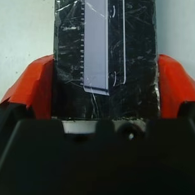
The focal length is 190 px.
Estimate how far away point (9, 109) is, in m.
0.076
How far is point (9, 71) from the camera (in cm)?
13.4
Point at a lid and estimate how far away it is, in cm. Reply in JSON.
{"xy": [103, 13], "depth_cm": 11.0}
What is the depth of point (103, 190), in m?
0.043
